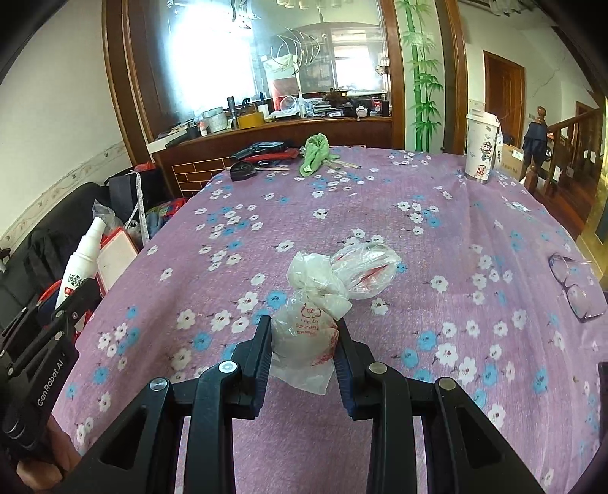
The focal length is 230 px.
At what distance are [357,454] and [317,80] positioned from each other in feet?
3.629

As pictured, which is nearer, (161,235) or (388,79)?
(161,235)

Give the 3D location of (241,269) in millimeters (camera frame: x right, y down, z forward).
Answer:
(-77, 9, 302)

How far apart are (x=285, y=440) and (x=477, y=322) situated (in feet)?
0.720

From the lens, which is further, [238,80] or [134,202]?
[134,202]

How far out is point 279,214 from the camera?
39.6 centimetres

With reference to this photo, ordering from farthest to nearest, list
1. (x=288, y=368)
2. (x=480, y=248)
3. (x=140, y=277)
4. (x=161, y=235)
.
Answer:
(x=161, y=235) > (x=140, y=277) > (x=480, y=248) > (x=288, y=368)

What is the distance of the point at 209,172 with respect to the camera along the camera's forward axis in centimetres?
98.8

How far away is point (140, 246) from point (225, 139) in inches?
22.99

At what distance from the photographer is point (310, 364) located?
0.101m

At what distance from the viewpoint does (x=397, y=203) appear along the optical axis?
0.379 meters

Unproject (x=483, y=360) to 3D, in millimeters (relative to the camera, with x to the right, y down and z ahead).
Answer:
(178, 94, 158)

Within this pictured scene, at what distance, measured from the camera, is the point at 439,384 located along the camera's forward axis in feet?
0.207

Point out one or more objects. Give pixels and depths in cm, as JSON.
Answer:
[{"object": "knotted white plastic bag", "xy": [315, 304], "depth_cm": 10.4}, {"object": "tall paper cup", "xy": [482, 148], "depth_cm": 37.7}, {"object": "green cloth", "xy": [315, 152], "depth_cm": 54.1}, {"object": "purple flowered tablecloth", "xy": [418, 247], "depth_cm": 29.3}]

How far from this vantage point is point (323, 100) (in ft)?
2.444

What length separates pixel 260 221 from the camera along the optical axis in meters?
0.387

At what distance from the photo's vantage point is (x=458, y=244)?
28.3 cm

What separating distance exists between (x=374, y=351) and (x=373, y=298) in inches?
2.48
